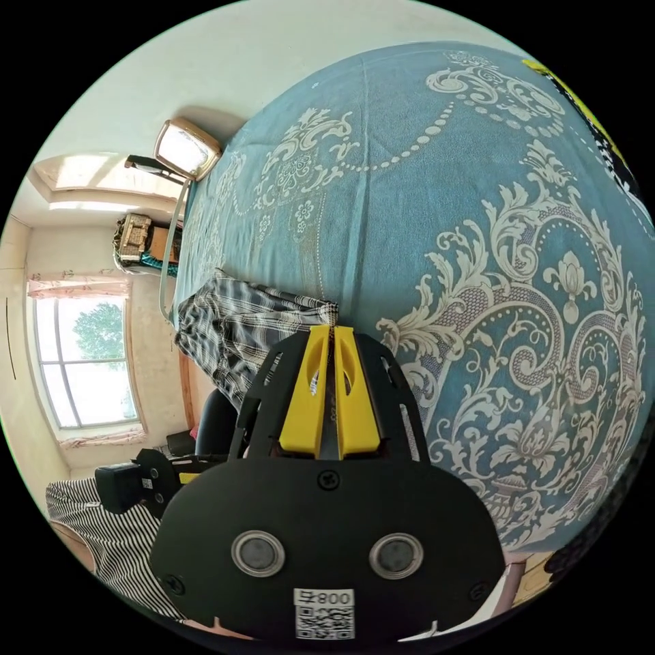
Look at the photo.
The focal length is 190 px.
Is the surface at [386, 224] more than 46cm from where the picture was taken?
nope
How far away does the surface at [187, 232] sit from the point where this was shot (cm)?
It's roughly 89.3cm from the lens.
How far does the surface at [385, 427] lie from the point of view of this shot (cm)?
6.5cm, roughly.
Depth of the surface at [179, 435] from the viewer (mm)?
Around 3097mm.
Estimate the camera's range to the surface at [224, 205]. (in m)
It's roughly 0.554m from the lens.
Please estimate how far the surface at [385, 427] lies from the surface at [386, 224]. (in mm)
I'd say 233mm.
